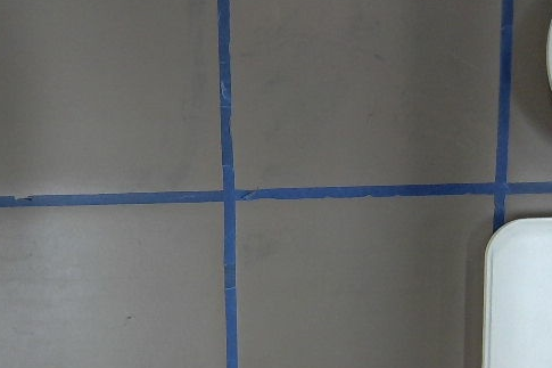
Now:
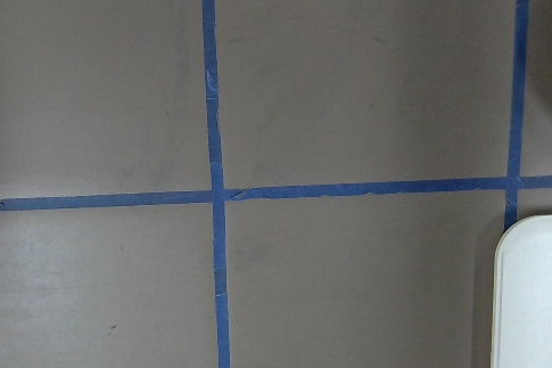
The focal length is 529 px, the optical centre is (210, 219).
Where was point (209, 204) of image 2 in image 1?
[221, 203]
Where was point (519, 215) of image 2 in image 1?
[507, 219]
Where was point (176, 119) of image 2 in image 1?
[193, 124]
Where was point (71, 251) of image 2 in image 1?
[92, 245]
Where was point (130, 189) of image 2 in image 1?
[148, 188]
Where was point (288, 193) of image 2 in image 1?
[294, 194]
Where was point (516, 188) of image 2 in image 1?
[503, 193]
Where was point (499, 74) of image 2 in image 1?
[486, 89]
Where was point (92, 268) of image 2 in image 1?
[111, 261]
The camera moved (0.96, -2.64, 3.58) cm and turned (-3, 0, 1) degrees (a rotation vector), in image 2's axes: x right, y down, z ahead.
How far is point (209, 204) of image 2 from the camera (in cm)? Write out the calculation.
Same point in image 1: (221, 203)
Lens distortion: small
Without the rotation = (221, 203) rotated by (3, 0, -1) degrees = (221, 175)
Disparity in y = 175 − 204 = -29 px
Pixels from centre = 175 − 219 = -44 px
Depth = (focal length × move down − pixels from centre × move ahead) ÷ disparity = (529 × (-2.64) − (-44) × 3.58) ÷ (-29) = (-1396.56 − (-157.52)) ÷ (-29) = -1239.04 ÷ (-29) = 42.7 cm
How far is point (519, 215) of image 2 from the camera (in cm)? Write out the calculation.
Same point in image 1: (507, 219)
Lens distortion: small
Without the rotation = (507, 219) rotated by (3, 0, -1) degrees = (507, 186)
Disparity in y = 186 − 215 = -29 px
Pixels from centre = 186 − 219 = -33 px
Depth = (focal length × move down − pixels from centre × move ahead) ÷ disparity = (529 × (-2.64) − (-33) × 3.58) ÷ (-29) = (-1396.56 − (-118.14)) ÷ (-29) = -1278.42 ÷ (-29) = 44.1 cm
